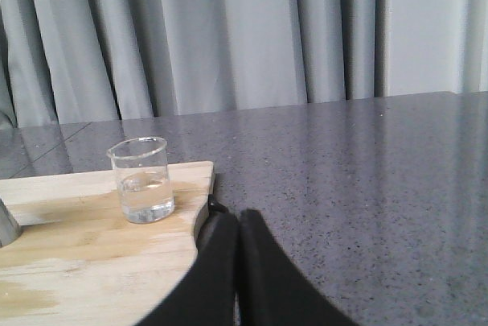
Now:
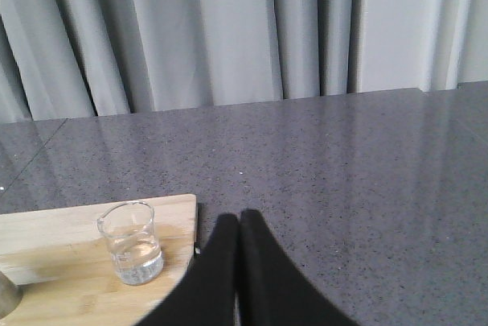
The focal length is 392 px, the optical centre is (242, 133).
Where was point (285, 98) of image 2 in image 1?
[309, 102]
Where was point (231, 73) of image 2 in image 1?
[255, 77]
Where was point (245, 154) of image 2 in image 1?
[267, 139]
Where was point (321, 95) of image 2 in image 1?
[347, 99]
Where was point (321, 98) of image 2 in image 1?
[347, 102]
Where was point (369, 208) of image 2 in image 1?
[402, 173]
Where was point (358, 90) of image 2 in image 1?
[386, 94]
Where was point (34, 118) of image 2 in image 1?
[60, 121]
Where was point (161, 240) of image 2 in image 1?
[174, 191]
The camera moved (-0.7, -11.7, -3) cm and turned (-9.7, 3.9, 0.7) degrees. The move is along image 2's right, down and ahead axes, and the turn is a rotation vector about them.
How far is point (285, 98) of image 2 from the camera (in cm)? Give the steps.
Match in image 1: (309, 102)
Lens distortion: small
Corrected for the turn = (309, 102) rotated by (9.7, -3.9, -0.7) degrees = (282, 34)
Disparity in y = 34 - 98 = -64 px
Pixels from centre = 34 - 133 = -99 px
Depth = (focal length * move down - pixels from centre * move ahead) / disparity = (392 * (-11.7) - (-99) * (-3)) / (-64) = (-4586.4 - 297) / (-64) = -4883.4 / (-64) = 76.3 cm
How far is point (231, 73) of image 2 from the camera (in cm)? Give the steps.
Match in image 1: (255, 77)
Lens distortion: small
Corrected for the turn = (255, 77) rotated by (9.7, -3.9, -0.7) degrees = (227, 7)
Disparity in y = 7 - 73 = -66 px
Pixels from centre = 7 - 133 = -126 px
Depth = (focal length * move down - pixels from centre * move ahead) / disparity = (392 * (-11.7) - (-126) * (-3)) / (-66) = (-4586.4 - 378) / (-66) = -4964.4 / (-66) = 75.2 cm
